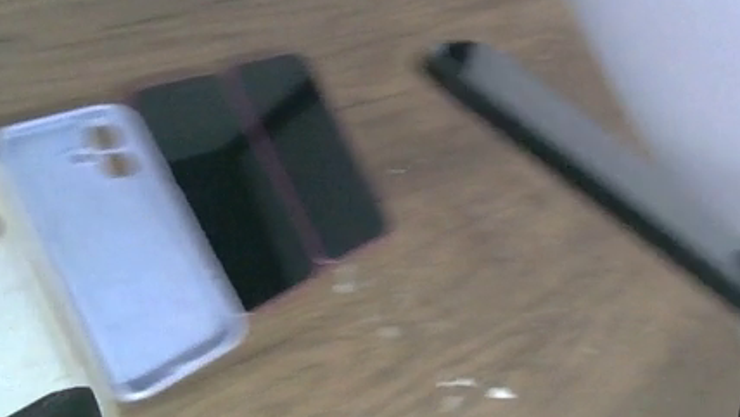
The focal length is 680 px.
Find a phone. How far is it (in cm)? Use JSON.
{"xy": [156, 303], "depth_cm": 35.5}
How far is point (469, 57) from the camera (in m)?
0.196
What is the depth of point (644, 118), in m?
0.857
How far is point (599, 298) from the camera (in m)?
0.626
